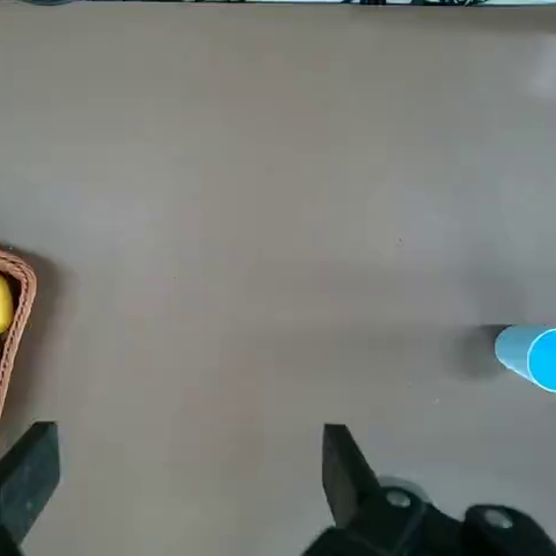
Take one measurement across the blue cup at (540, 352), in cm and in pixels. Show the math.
Real size ≈ 7.1 cm
Edges: (539, 386), (542, 327)
Size in pixels = √((542 - 539)² + (386 - 327)²) = 59 px
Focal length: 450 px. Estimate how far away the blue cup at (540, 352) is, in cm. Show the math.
Depth = focal length · real size / size in pixels = 450 · 7.1 / 59 = 54.2 cm
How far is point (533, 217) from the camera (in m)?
0.59
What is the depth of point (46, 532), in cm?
62.5
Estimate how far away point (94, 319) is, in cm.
60.3
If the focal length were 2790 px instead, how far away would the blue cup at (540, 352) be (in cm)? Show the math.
Depth = focal length · real size / size in pixels = 2790 · 7.1 / 59 = 335.7 cm
